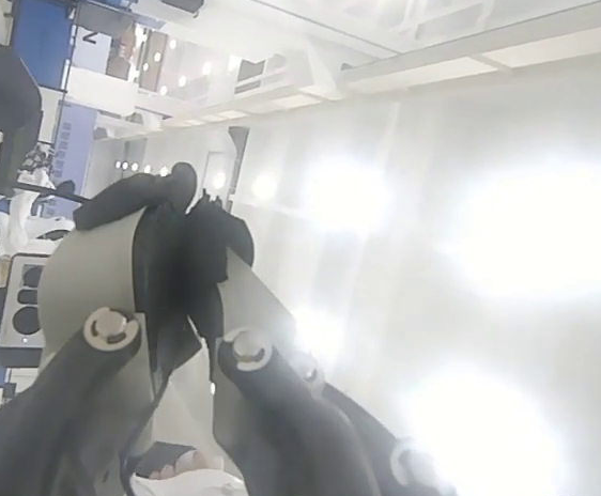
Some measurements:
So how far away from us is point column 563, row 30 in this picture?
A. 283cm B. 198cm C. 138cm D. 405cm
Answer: D
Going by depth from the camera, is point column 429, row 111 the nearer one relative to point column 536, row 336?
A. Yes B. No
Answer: B
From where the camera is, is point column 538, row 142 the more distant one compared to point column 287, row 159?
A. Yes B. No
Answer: B
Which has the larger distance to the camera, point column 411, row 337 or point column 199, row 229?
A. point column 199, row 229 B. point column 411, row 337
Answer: B
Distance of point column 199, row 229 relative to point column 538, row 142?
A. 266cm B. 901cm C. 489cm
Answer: C
